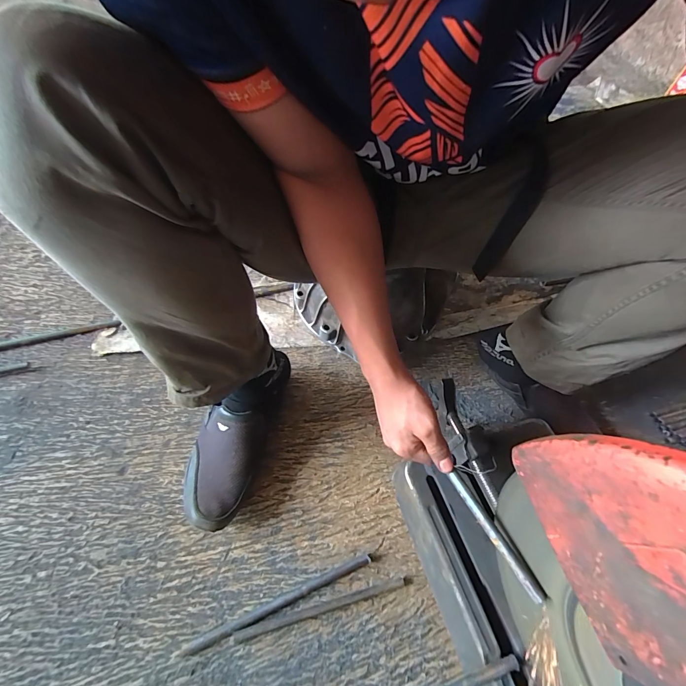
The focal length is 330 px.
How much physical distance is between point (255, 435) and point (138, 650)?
10.78 inches

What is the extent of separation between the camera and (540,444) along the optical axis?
244mm

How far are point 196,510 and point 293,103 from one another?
0.474 m

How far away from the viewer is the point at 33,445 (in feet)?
1.679

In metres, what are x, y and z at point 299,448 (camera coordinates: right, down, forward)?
(-0.071, 0.175, 0.549)

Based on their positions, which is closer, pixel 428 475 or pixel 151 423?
pixel 428 475

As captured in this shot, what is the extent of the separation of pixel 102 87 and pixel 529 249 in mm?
409

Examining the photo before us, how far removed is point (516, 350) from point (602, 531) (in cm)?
37.7

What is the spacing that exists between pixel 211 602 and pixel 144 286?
414mm

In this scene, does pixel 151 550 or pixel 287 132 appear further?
pixel 151 550

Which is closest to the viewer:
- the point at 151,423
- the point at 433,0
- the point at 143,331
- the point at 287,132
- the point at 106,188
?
the point at 433,0

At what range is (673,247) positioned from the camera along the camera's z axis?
30.2 cm

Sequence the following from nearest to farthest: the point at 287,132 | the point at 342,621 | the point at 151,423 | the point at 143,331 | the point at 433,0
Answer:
the point at 433,0 → the point at 287,132 → the point at 143,331 → the point at 342,621 → the point at 151,423

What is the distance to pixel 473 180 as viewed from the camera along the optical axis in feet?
1.243

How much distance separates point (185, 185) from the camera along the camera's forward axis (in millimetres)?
217

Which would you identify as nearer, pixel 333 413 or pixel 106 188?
pixel 106 188

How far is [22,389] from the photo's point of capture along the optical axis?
560 millimetres

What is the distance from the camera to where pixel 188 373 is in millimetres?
370

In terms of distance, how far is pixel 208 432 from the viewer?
49.7 centimetres

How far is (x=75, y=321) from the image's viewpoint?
0.646 meters

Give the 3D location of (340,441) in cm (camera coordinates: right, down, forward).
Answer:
(-0.5, 16.6, 56.0)

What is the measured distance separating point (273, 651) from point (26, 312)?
725 millimetres

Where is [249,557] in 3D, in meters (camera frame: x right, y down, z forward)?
(-0.129, 0.296, 0.459)
